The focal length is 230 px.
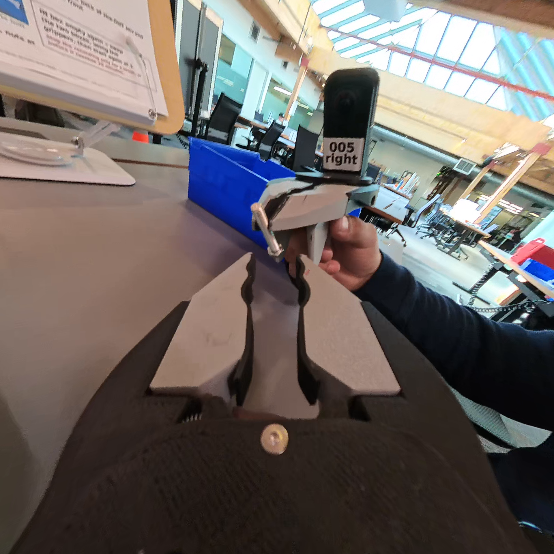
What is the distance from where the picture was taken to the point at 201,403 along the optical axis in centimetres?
6.4

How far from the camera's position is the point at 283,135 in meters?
4.962

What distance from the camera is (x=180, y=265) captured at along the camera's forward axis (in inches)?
10.84

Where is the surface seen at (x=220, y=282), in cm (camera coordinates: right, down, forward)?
(-2.5, 0.3, 10.5)

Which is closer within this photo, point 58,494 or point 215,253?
point 58,494

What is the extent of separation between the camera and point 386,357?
0.236ft

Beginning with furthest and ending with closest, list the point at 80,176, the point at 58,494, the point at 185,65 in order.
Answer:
the point at 185,65 > the point at 80,176 > the point at 58,494

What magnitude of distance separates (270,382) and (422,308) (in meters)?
0.227

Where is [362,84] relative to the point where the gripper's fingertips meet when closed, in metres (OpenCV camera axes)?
(0.069, -0.140, 0.034)

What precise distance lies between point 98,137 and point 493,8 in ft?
15.949

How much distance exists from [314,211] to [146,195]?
1.191 feet

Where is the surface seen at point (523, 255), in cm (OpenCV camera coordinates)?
(259.3, -22.6, 244.4)

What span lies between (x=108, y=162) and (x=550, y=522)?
714 millimetres

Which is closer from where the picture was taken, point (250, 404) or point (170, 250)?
point (250, 404)

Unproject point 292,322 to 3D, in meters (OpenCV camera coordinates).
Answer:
(0.018, 0.052, 0.269)

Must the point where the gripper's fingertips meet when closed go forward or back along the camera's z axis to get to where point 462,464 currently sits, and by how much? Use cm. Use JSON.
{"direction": "back", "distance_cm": 10.3}

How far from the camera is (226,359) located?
71 mm

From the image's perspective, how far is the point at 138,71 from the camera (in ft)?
1.063

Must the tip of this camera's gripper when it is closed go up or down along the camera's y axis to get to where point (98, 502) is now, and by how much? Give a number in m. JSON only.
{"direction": "down", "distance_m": 0.055}

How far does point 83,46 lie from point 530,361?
658mm

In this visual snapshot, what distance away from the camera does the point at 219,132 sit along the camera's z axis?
2.937 metres

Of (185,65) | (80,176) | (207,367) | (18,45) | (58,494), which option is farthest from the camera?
(185,65)

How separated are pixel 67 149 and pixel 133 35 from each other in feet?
0.699

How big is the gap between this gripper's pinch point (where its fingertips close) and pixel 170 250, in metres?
0.193

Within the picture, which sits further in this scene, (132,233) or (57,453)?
(132,233)

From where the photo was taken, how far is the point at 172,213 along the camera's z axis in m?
0.375

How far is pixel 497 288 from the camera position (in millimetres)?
4034
